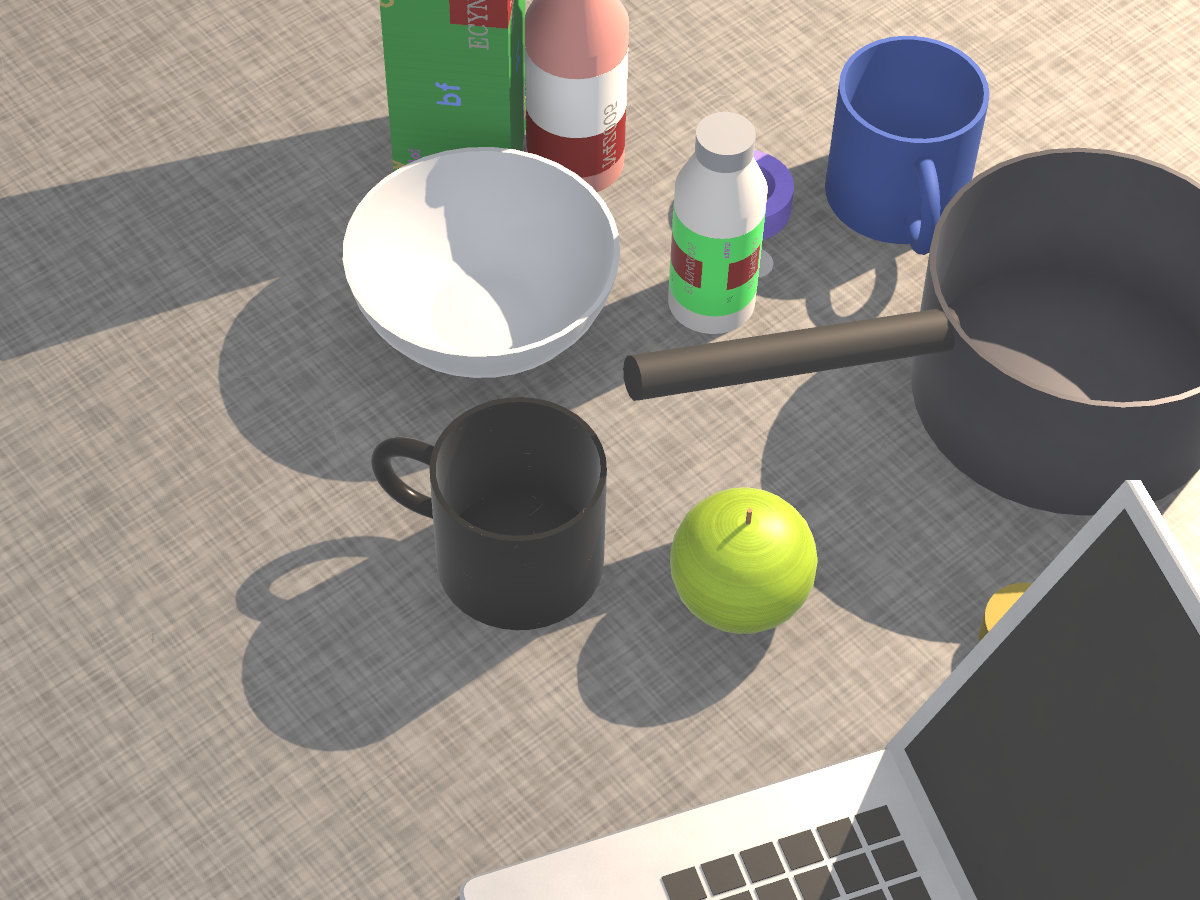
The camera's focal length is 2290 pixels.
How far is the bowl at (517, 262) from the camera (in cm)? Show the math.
Physical span ≈ 14.4 cm
Edge pixels: (343, 262), (618, 262)
Span in the image = 618 - 343 = 275 px
Depth = focal length * physical span / span in the image = 2290 * 14.4 / 275 = 119.9 cm
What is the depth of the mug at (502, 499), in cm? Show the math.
Physical span ≈ 11.3 cm
Edge pixels: (469, 409), (548, 625)
Span in the image = sqrt((548 - 469)^2 + (625 - 409)^2) = 230 px
Depth = focal length * physical span / span in the image = 2290 * 11.3 / 230 = 112.5 cm
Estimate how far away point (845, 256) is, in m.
1.271
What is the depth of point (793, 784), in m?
1.063
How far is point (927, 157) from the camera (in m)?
1.220
